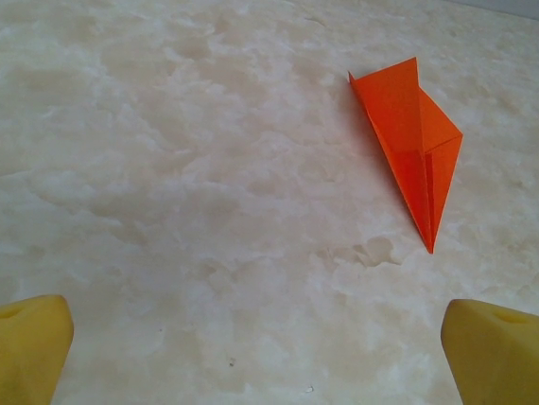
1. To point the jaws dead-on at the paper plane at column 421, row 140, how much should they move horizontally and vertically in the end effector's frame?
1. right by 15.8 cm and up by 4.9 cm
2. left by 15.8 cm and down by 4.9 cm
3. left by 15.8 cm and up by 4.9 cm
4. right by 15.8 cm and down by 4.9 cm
4. right by 15.8 cm and down by 4.9 cm
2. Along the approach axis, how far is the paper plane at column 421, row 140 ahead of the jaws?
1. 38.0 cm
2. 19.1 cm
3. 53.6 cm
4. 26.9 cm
4. 26.9 cm
